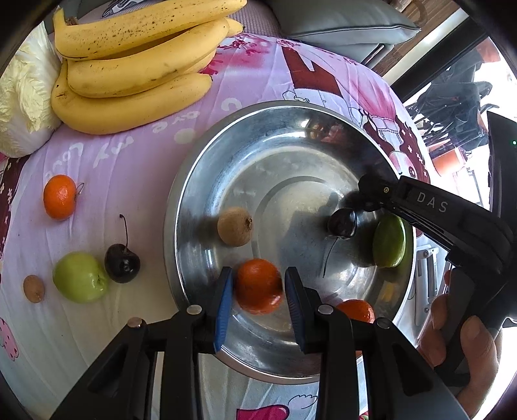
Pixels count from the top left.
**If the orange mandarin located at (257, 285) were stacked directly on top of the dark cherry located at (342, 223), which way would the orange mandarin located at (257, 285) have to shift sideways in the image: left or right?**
Right

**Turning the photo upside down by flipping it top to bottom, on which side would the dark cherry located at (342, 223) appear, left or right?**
Right

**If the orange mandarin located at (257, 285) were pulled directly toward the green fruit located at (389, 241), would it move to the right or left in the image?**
Right

